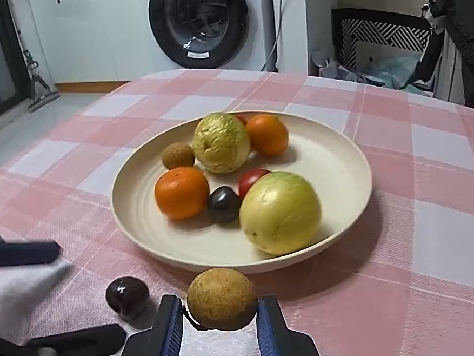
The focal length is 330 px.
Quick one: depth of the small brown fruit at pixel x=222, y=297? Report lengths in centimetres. It's roughly 11.4 centimetres from the lens.
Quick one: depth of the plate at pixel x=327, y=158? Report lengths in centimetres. It's roughly 26.4 centimetres from the lens.
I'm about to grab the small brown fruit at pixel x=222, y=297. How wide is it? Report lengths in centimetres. My estimate is 2.5 centimetres.
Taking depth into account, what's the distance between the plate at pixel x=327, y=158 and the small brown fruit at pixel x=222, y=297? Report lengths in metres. Around 0.193 metres, point to point.
